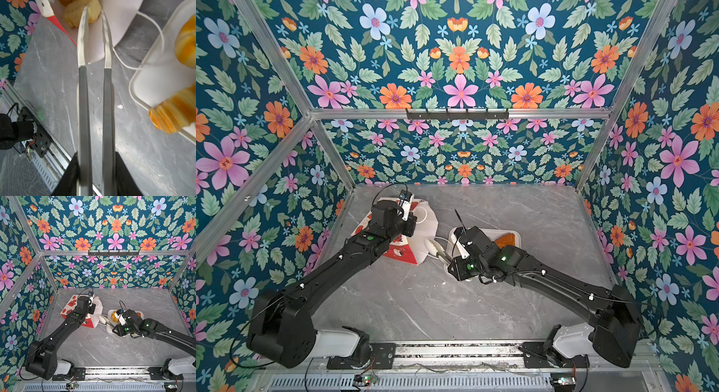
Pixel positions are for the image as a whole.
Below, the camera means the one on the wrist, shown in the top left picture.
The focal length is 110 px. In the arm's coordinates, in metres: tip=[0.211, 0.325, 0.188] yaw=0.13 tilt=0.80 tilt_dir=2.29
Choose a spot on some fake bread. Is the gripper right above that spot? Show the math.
Fake bread: pixel (77, 13)
Going straight down, the gripper lands at: (94, 157)
Gap right in the picture ~ -0.101 m
Gap up in the picture ~ 0.265 m
Picture right, in the arm's axes = (cos(yaw), sin(yaw)) = (cos(0.13), sin(0.13)) = (0.992, 0.130)
Picture up, in the arm's axes = (-sin(yaw), cos(yaw)) = (-0.130, 0.992)
Move = gap right * picture right + gap up * picture up = -0.101 * (0.992, 0.130) + 0.265 * (-0.130, 0.992) = (-0.135, 0.250) m
Goal = tip + move = (0.211, 0.325) + (-0.135, 0.250) = (0.076, 0.575) m
Distance to move = sqrt((-0.135)**2 + 0.250**2) = 0.284 m
Lined up (within 0.02 m)? 0.284 >= 0.02, so no
